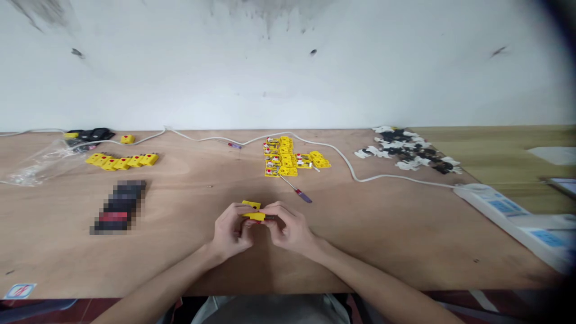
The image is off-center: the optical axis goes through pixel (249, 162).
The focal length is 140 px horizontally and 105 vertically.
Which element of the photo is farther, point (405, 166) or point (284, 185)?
point (405, 166)

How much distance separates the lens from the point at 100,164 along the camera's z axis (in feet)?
1.524

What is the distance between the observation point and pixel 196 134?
0.568m

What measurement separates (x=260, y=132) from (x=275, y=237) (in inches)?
18.37

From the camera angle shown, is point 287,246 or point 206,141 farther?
point 206,141

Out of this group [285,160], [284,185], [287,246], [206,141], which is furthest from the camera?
[206,141]

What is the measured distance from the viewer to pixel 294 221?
0.248m

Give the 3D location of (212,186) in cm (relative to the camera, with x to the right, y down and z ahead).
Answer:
(-10.7, 9.3, 41.7)

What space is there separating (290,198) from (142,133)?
0.646 metres

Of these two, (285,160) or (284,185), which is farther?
(285,160)

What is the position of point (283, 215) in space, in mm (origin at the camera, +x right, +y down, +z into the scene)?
(61, 124, 252)

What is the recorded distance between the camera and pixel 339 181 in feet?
1.390

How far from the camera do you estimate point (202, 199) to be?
0.395m

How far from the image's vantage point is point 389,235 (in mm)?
325

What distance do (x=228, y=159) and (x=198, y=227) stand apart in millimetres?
265

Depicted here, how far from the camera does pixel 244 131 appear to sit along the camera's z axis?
0.590 metres

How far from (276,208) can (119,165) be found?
1.694 ft

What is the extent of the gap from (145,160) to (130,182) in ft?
0.327

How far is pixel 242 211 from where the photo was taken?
26.6 cm

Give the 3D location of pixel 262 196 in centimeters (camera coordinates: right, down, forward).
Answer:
(3.7, 12.4, 39.5)

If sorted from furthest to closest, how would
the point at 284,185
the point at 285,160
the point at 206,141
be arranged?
the point at 206,141 → the point at 285,160 → the point at 284,185

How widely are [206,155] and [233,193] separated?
19.8cm

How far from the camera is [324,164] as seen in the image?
0.458m
